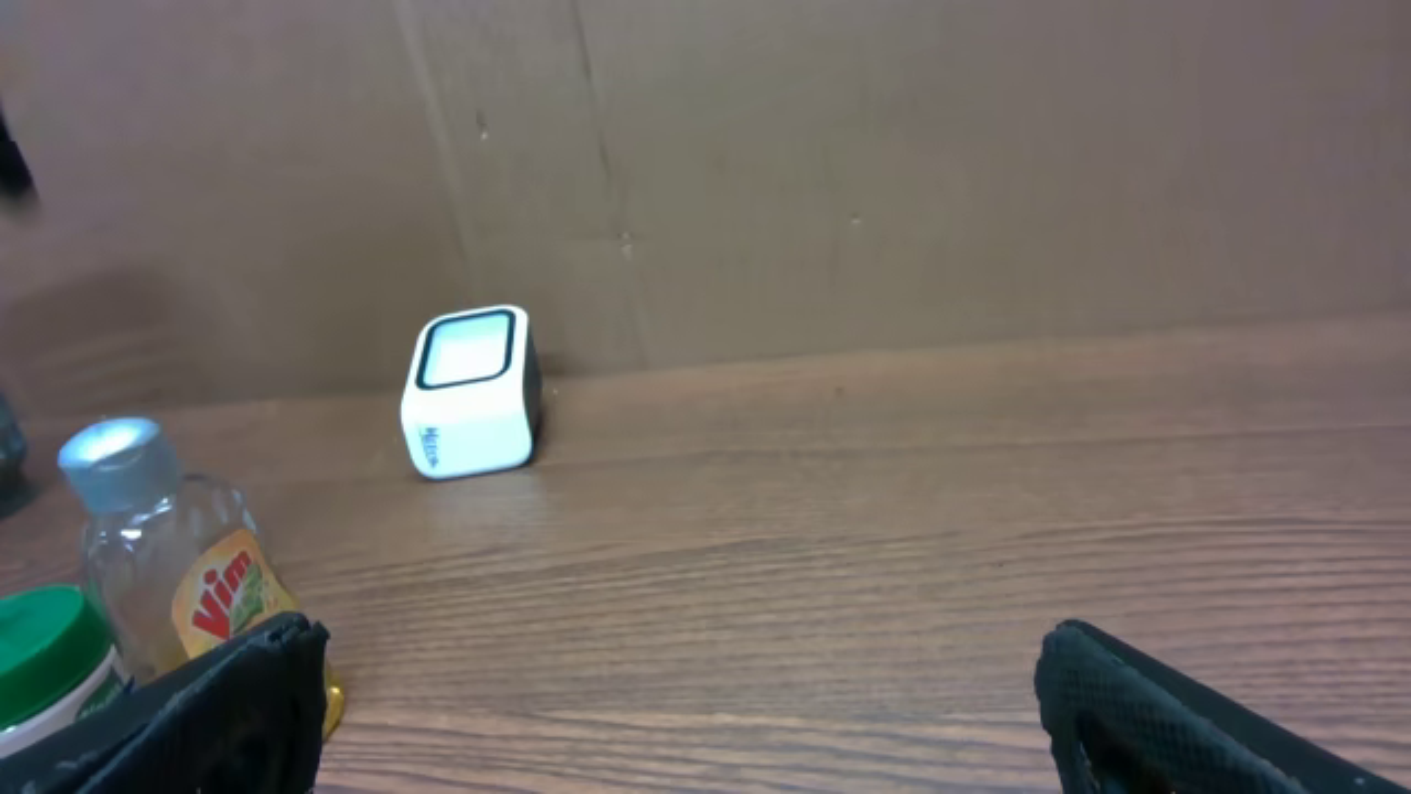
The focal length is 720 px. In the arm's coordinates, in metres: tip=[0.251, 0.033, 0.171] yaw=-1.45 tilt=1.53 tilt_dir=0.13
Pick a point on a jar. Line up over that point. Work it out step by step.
Jar: pixel (45, 649)
Spot straight below the gripper: below the picture
Gap right in the picture ≈ -0.281 m
Gap up in the picture ≈ 0.136 m
Picture right, in the arm's axes = (cos(yaw), sin(yaw)) = (cos(-1.45), sin(-1.45)) = (0.121, -0.993)
Picture up, in the arm's axes = (-sin(yaw), cos(yaw)) = (0.993, 0.121)
Move = gap right × picture right + gap up × picture up = -0.281 × (0.121, -0.993) + 0.136 × (0.993, 0.121) = (0.101, 0.295) m
New position = tip + move = (0.251, 0.033) + (0.101, 0.295) = (0.352, 0.328) m
Length of the move = √(0.101² + 0.295²) = 0.312 m
Lined up before moving (within 0.02 m)? 0.312 ≥ 0.02, so no
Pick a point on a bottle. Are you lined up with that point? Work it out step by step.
Bottle: pixel (179, 578)
Spot straight below the gripper: below the picture
Gap right in the picture ≈ -0.211 m
Gap up in the picture ≈ 0.136 m
Picture right, in the arm's axes = (cos(yaw), sin(yaw)) = (cos(-1.45), sin(-1.45)) = (0.121, -0.993)
Picture up, in the arm's axes = (-sin(yaw), cos(yaw)) = (0.993, 0.121)
Move = gap right × picture right + gap up × picture up = -0.211 × (0.121, -0.993) + 0.136 × (0.993, 0.121) = (0.110, 0.226) m
New position = tip + move = (0.251, 0.033) + (0.110, 0.226) = (0.361, 0.259) m
Length of the move = √(0.110² + 0.226²) = 0.251 m
Lined up (within 0.02 m)? 0.251 ≥ 0.02, so no
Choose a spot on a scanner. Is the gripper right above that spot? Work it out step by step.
Scanner: pixel (470, 391)
Spot straight below the gripper: below the picture
Gap right in the picture ≈ -0.187 m
Gap up in the picture ≈ 0.385 m
Picture right, in the arm's axes = (cos(yaw), sin(yaw)) = (cos(-1.45), sin(-1.45)) = (0.121, -0.993)
Picture up, in the arm's axes = (-sin(yaw), cos(yaw)) = (0.993, 0.121)
Move = gap right × picture right + gap up × picture up = -0.187 × (0.121, -0.993) + 0.385 × (0.993, 0.121) = (0.360, 0.232) m
New position = tip + move = (0.251, 0.033) + (0.360, 0.232) = (0.611, 0.265) m
Length of the move = √(0.360² + 0.232²) = 0.428 m
Lined up (within 0.02 m)? 0.428 ≥ 0.02, so no
